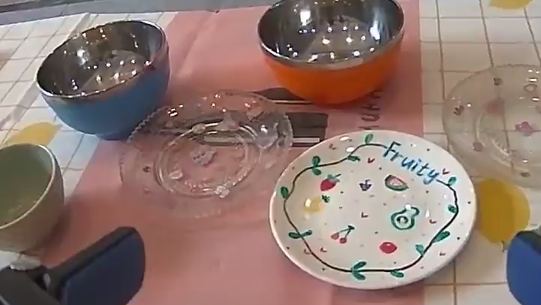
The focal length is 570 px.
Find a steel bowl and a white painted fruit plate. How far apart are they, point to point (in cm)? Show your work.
Steel bowl: at (329, 43), depth ~ 51.3 cm
White painted fruit plate: at (371, 209), depth ~ 40.2 cm
Offset across the image ~ 13.4 cm
Depth offset = 51.3 - 40.2 = 11.1 cm
Total distance = sqrt(offset across the image**2 + depth offset**2) = sqrt(13.4**2 + 11.1**2) = 17.4 cm
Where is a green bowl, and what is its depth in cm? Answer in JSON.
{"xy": [8, 203], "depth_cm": 42.1}
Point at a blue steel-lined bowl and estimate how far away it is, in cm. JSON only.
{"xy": [109, 57], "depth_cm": 51.6}
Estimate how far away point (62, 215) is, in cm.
43.0
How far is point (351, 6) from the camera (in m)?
0.518
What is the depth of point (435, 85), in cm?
51.4
